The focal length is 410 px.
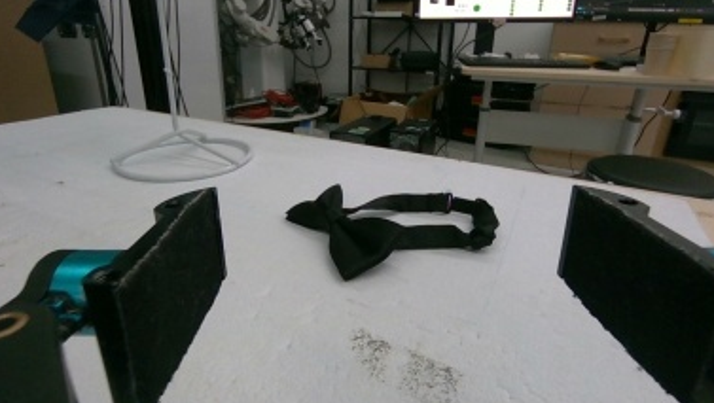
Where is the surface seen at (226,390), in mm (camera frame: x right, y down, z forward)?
(-52, 75, 164)

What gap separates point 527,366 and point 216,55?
2.671 metres

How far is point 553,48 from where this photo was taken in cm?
226.7

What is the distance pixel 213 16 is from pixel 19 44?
1024 millimetres

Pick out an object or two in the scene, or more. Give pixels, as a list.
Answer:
- black bow tie [375, 229]

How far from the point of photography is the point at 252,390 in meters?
0.164

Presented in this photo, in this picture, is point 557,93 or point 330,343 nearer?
point 330,343

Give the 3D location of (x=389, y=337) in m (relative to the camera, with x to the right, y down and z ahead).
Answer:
(0.015, 0.064, 0.195)

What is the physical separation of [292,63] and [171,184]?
3426 mm

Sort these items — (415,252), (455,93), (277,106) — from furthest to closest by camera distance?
(277,106) → (455,93) → (415,252)

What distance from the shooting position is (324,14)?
341.7 centimetres

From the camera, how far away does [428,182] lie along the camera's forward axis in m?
0.382

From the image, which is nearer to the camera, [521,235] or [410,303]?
[410,303]

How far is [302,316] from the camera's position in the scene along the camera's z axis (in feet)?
0.676

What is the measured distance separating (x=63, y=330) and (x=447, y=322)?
174 mm

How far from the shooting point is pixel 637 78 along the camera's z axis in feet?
4.134

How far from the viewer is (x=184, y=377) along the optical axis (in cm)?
17.0

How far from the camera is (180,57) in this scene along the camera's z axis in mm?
2268
